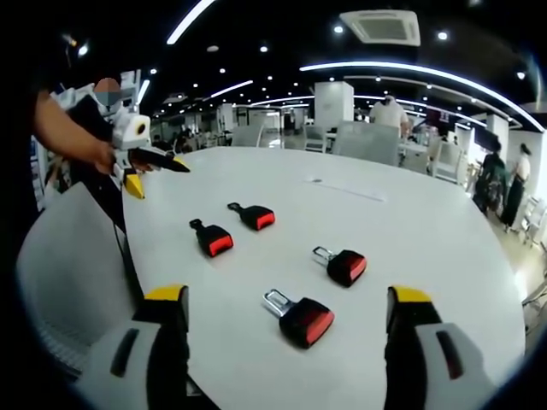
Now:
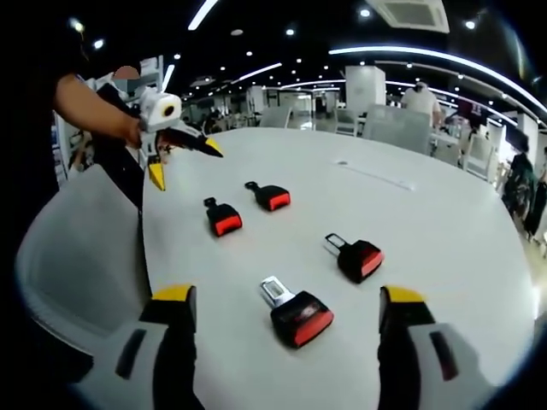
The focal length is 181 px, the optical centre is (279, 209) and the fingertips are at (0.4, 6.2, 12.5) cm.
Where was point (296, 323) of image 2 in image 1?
[305, 324]
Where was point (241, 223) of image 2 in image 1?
[232, 243]
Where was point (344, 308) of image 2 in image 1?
[340, 309]
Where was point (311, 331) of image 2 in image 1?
[318, 331]
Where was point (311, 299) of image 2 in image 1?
[313, 303]
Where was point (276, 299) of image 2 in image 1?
[280, 308]
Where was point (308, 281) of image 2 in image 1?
[303, 289]
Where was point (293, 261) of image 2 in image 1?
[287, 274]
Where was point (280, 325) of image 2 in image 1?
[291, 329]
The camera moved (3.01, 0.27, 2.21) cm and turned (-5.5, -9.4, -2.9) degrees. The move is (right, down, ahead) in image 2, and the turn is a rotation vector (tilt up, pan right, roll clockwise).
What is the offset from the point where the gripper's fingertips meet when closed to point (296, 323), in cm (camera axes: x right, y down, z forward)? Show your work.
Same point in image 1: (305, 324)
Lens distortion: significant, but it mostly cancels in the depth
Without the rotation = (305, 324) rotated by (5.5, 9.4, 2.9) degrees = (329, 306)
Disparity in x = 329 - 296 = 33 px
Pixels from centre = 329 - 279 = 50 px
Depth = (focal length × move right - pixels from centre × move ahead) / disparity = (181 × 3.01 - 50 × 2.21) / 33 = (544.81 - 110.5) / 33 = 434.31 / 33 = 13.2 cm
Right of the camera ≈ 1.4 cm
Down from the camera ≈ 9.7 cm
From the fingertips = (right, down, depth) - fingertips = (1.4, 9.7, 13.2) - (0.4, 6.2, 12.5) = (1.0, 3.5, 0.7) cm
Between the fingers? no
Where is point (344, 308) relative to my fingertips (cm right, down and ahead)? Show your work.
Same point in image 1: (340, 309)
Lens distortion: significant, but it mostly cancels in the depth
Without the rotation = (340, 309) rotated by (5.5, 9.4, 2.9) degrees = (366, 297)
Disparity in x = 366 - 344 = 22 px
Pixels from centre = 366 - 279 = 87 px
Depth = (focal length × move right - pixels from centre × move ahead) / disparity = (181 × 3.01 - 87 × 2.21) / 22 = (544.81 - 192.27) / 22 = 352.54 / 22 = 16.0 cm
Right of the camera ≈ 6.8 cm
Down from the camera ≈ 10.4 cm
From the fingertips = (right, down, depth) - fingertips = (6.8, 10.4, 16.0) - (0.4, 6.2, 12.5) = (6.4, 4.2, 3.5) cm
Between the fingers? no
